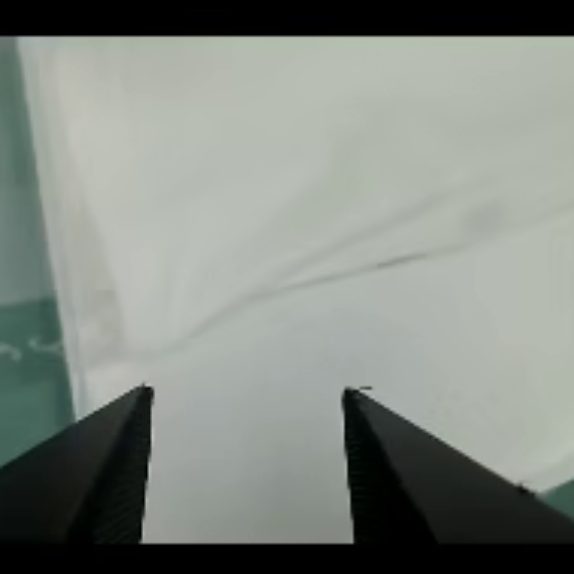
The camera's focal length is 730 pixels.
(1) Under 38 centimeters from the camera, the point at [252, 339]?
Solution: yep
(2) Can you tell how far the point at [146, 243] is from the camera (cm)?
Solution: approximately 24.0 centimeters
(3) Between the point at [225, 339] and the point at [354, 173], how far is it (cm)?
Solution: approximately 8.0 centimeters
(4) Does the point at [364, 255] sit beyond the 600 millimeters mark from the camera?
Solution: nope
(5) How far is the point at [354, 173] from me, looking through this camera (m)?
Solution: approximately 0.274 meters
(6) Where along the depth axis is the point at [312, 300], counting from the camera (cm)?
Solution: approximately 29.4 centimeters
